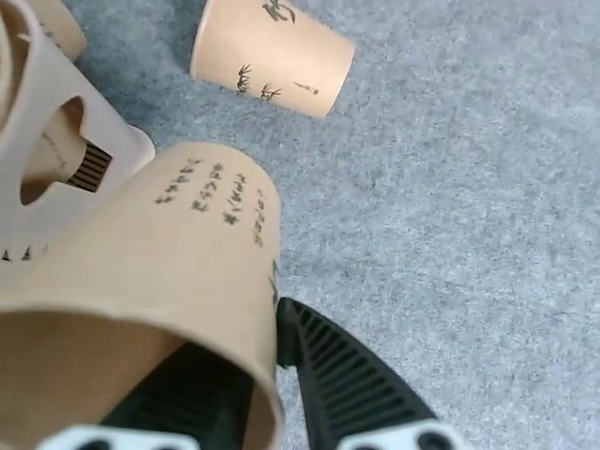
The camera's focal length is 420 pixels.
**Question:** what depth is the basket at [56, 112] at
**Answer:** 6.4 inches.

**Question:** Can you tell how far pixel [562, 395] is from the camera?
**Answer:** 12.5 inches.

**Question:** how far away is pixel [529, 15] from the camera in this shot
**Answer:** 12.8 inches.

